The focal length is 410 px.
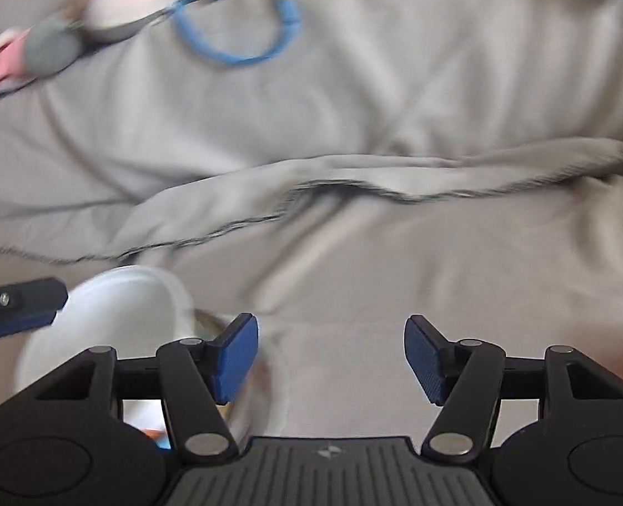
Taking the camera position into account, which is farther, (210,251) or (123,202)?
(123,202)

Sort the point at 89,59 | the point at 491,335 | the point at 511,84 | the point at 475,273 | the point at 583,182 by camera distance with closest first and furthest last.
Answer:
the point at 491,335 < the point at 475,273 < the point at 583,182 < the point at 511,84 < the point at 89,59

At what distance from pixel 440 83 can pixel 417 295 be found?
0.276 meters

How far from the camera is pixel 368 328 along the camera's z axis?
1.163 feet

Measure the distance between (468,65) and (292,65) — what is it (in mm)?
225

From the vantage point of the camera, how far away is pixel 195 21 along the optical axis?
1.598 feet

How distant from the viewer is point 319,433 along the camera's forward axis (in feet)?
0.957

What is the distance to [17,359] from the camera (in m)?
0.439

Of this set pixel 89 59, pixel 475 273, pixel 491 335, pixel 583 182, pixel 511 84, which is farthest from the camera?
pixel 89 59

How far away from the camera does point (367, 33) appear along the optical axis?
449mm

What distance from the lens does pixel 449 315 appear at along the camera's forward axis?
1.116 ft

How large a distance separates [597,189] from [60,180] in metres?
0.863

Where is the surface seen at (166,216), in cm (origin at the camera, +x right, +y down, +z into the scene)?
(-20.9, -5.0, 57.0)

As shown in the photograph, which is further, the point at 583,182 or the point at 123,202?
the point at 123,202

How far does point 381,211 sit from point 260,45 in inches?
10.40

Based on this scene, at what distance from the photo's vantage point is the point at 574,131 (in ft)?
1.513

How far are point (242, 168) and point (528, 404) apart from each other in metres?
0.481

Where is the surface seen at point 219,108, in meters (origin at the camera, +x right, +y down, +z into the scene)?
(-0.131, -0.201, 0.546)

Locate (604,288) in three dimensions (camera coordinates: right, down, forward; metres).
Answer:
(0.262, 0.036, 0.304)

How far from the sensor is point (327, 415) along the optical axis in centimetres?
30.2

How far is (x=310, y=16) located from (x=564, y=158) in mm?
368

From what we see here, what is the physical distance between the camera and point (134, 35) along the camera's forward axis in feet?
1.665

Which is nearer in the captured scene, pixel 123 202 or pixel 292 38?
pixel 292 38
